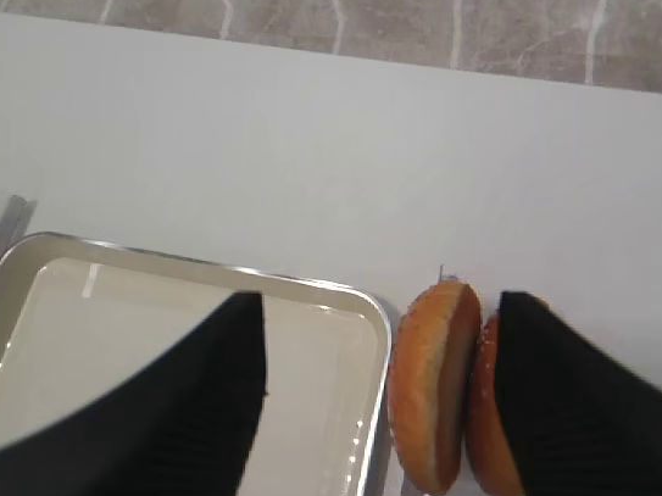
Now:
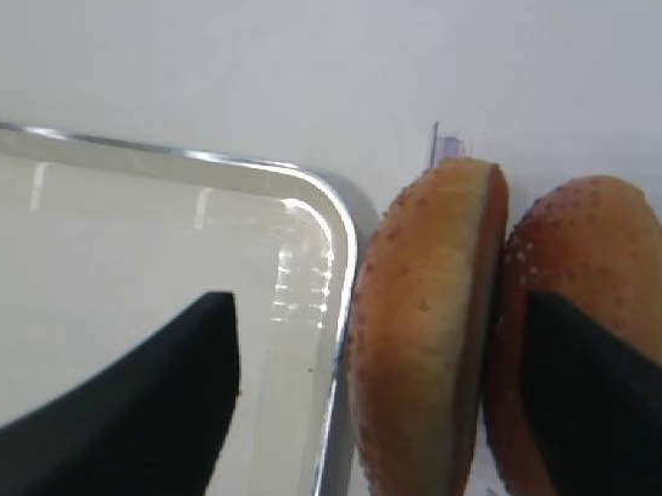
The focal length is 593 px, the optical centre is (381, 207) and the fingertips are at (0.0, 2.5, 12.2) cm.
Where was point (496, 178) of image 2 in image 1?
[467, 291]
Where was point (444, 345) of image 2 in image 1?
[434, 359]
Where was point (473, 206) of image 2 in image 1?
[452, 301]
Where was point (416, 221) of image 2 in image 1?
[424, 306]
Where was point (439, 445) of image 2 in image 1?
[431, 408]
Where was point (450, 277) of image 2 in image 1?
[438, 330]
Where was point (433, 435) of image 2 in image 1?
[428, 402]
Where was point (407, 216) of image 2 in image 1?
[420, 304]
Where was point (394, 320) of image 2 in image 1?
[411, 349]
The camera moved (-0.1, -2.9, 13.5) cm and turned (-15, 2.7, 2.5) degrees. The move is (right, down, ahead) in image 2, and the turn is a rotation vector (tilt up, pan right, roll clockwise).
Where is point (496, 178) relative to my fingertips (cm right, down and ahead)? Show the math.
Same point in image 1: (467, 291)
Lens distortion: small
Corrected for the turn = (467, 291) rotated by (15, -2.7, -2.5) degrees = (439, 132)
Shift in x = 439 - 496 = -57 px
Pixels from centre = 439 - 381 = 58 px
Depth = (focal length × move right - pixels from centre × move ahead) / shift = (593 × (-0.1) - 58 × 13.5) / (-57) = (-59.3 - 783) / (-57) = -842.3 / (-57) = 14.8 cm
Right of the camera = (x - centre x) × depth / focal length = (496 - 381) × 14.8 / 593 = 2.9 cm
Down from the camera = (y - centre y) × depth / focal length = (178 - 207) × 14.8 / 593 = -0.7 cm
From the fingertips = (right, down, depth) - fingertips = (2.9, -0.7, 14.8) - (0.0, 2.5, 12.2) = (2.9, -3.2, 2.6) cm
Between the fingers? no
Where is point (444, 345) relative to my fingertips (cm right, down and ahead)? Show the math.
Same point in image 1: (434, 359)
Lens distortion: small
Corrected for the turn = (434, 359) rotated by (15, -2.7, -2.5) degrees = (408, 199)
Shift in y = 199 - 345 = -146 px
Pixels from centre = 199 - 207 = -8 px
Depth = (focal length × move down - pixels from centre × move ahead) / shift = (593 × (-2.9) - (-8) × 13.5) / (-146) = (-1719.7 - (-108)) / (-146) = -1611.7 / (-146) = 11.0 cm
Right of the camera = (x - centre x) × depth / focal length = (444 - 381) × 11.0 / 593 = 1.2 cm
Down from the camera = (y - centre y) × depth / focal length = (345 - 207) × 11.0 / 593 = 2.6 cm
From the fingertips = (right, down, depth) - fingertips = (1.2, 2.6, 11.0) - (0.0, 2.5, 12.2) = (1.2, 0.1, -1.2) cm
Between the fingers? yes
